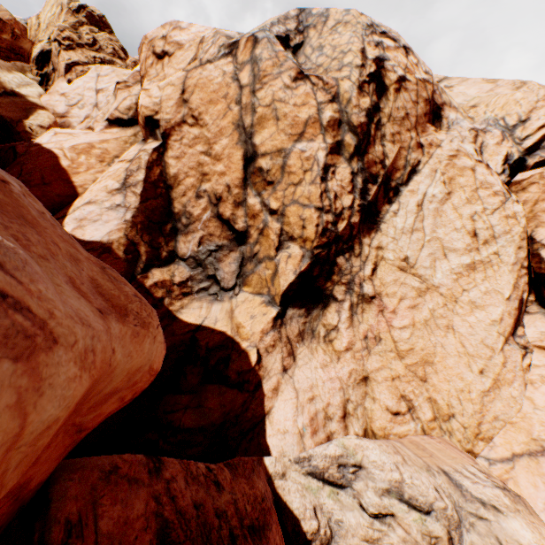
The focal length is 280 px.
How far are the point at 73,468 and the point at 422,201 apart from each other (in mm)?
19819

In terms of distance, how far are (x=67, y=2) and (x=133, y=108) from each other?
42.8m

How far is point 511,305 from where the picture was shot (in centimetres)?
1632

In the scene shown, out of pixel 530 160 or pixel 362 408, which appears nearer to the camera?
pixel 362 408

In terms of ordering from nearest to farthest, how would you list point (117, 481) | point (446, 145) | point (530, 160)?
point (117, 481) < point (446, 145) < point (530, 160)

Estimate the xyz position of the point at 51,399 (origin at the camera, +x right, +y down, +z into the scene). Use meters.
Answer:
(-2.30, 1.32, 2.92)

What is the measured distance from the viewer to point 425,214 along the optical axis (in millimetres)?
17230

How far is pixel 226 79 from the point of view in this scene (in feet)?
52.5

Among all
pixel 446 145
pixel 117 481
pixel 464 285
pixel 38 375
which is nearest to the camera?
pixel 38 375

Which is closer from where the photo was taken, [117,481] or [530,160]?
[117,481]

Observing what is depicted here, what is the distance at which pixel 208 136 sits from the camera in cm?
1646

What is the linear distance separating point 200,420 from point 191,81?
18.0 m

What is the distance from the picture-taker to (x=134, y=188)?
15.8 m

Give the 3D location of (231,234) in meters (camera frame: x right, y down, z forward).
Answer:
(-2.46, -2.25, 16.90)

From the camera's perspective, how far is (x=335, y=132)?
15376mm

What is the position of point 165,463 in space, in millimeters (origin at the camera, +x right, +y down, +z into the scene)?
(-3241, 5743, 8502)

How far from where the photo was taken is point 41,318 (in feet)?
9.65

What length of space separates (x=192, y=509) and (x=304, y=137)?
1582cm

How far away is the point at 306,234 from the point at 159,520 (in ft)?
40.5

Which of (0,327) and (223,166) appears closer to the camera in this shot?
(0,327)

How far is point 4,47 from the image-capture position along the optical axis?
3972cm

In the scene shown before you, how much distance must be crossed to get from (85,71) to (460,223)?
43860 mm

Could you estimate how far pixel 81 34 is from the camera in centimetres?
3678
